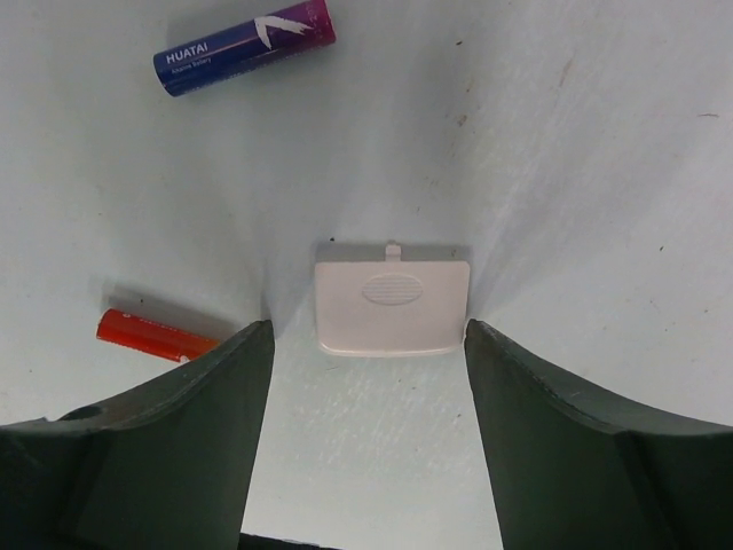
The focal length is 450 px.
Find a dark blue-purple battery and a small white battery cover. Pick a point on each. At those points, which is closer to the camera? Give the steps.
Dark blue-purple battery: at (301, 28), depth ≈ 10.3 cm
Small white battery cover: at (391, 308), depth ≈ 15.1 cm
Compare the depths: 10.3 < 15.1
Closer: dark blue-purple battery
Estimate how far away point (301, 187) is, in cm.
12.9
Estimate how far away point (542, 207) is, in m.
0.14
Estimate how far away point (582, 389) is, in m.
0.09
